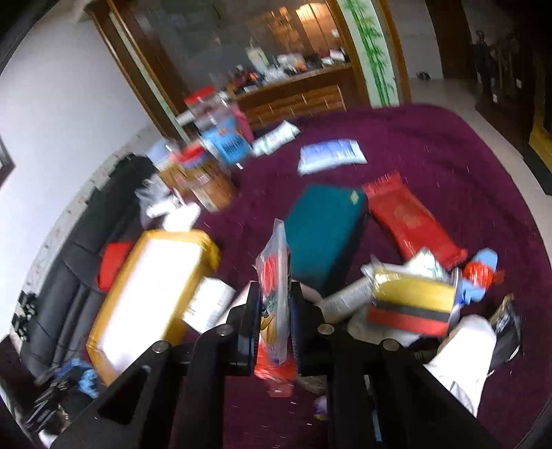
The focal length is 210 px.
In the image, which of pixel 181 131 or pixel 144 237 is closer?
pixel 144 237

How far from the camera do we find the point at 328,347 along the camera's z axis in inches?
2.80

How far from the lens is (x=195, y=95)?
40.7cm

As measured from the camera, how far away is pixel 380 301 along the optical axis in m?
0.150

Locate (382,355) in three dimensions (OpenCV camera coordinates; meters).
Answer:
(0.039, 0.045, 0.062)

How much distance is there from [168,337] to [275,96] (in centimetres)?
120.3

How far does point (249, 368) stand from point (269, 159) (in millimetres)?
494

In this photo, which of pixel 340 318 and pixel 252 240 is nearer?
pixel 340 318

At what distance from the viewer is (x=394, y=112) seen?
452 mm

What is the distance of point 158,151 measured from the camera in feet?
1.517

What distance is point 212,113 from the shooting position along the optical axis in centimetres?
44.9

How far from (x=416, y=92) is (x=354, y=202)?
11.097 feet

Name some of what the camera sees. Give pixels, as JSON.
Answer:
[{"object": "clear packet", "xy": [276, 276]}]

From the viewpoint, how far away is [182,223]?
1.518 feet

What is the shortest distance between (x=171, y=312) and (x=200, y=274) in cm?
7.3

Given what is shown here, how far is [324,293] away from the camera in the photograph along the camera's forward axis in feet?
0.632

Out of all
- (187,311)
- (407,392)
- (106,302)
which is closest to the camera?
(407,392)

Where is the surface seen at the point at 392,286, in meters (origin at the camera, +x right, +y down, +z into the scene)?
(0.095, 0.043, 0.150)
